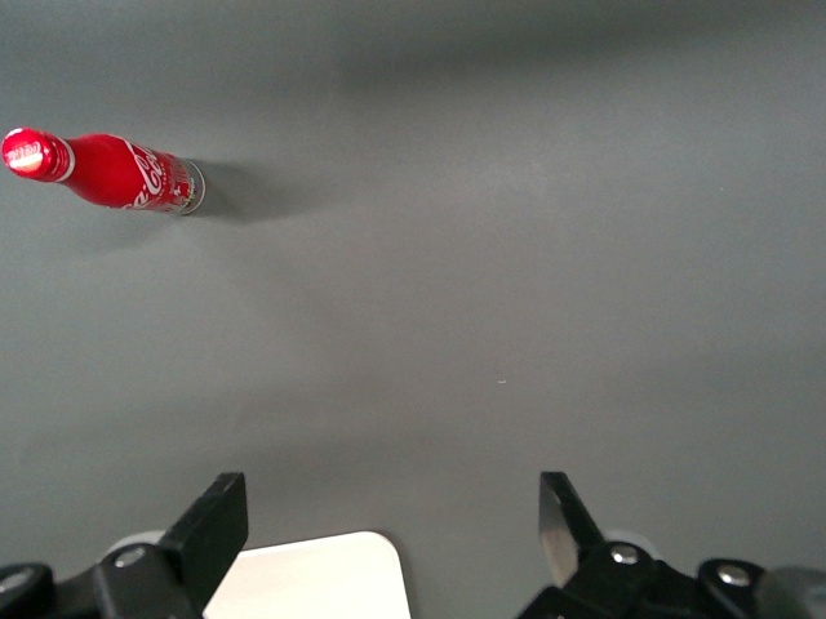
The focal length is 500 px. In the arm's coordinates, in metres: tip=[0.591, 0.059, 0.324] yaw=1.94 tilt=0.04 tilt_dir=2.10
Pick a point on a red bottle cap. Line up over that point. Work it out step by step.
Red bottle cap: pixel (35, 155)
Going straight down, the gripper lands at: (397, 323)
Error right in the image ≈ -0.205 m
Error up in the image ≈ 0.131 m
Image right, in the arm's axes = (cos(yaw), sin(yaw)) = (cos(1.94), sin(1.94)) = (-0.361, 0.933)
Image up, in the arm's axes = (-sin(yaw), cos(yaw)) = (-0.933, -0.361)
Move = error right · image right + error up · image up = -0.205 · (-0.361, 0.933) + 0.131 · (-0.933, -0.361) = (-0.048, -0.239) m
Target = tip + move = (0.591, 0.059) + (-0.048, -0.239) = (0.543, -0.180) m
Distance to move = √((-0.048)² + (-0.239)²) = 0.244 m
Lined up before moving (within 0.02 m)? 0.244 ≥ 0.02, so no
